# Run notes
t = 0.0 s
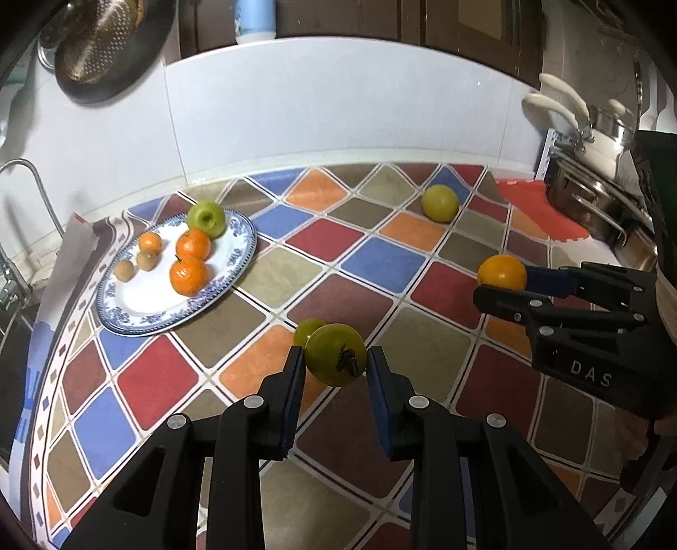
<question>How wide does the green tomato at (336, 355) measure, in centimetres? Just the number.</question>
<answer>2.7</answer>
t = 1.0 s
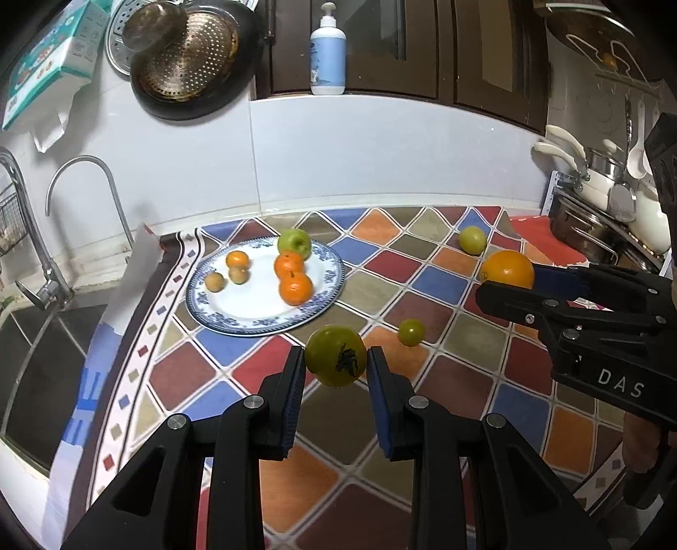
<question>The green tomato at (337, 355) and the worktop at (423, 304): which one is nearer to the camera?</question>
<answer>green tomato</answer>
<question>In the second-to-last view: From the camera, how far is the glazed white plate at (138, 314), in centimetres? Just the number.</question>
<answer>20.7</answer>
